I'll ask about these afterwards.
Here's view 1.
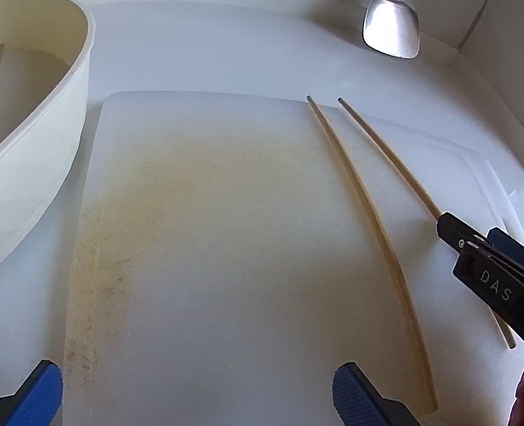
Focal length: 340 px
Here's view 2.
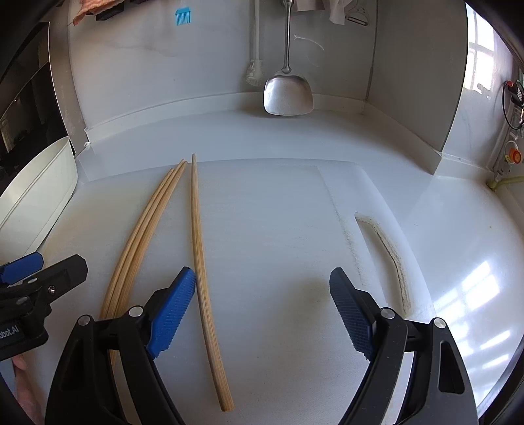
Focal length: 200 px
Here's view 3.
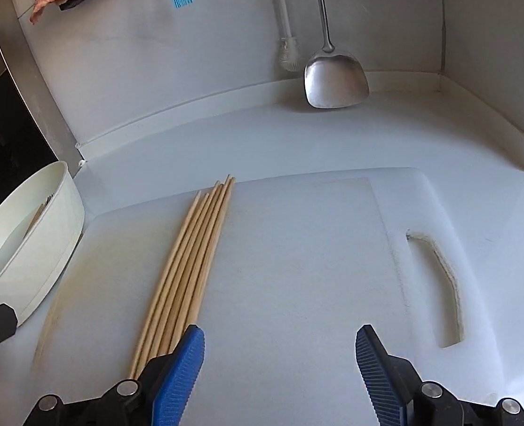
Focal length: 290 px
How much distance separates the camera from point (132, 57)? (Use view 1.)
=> 27.4 centimeters
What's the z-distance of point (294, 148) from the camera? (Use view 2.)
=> 26.0 centimeters
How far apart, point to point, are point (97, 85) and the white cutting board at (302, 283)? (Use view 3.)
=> 53.8 centimeters
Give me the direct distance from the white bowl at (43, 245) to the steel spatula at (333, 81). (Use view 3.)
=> 43.2 centimeters
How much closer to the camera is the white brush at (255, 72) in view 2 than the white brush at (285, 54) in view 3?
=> 9.7 centimeters
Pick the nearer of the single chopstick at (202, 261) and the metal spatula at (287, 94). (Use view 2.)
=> the single chopstick
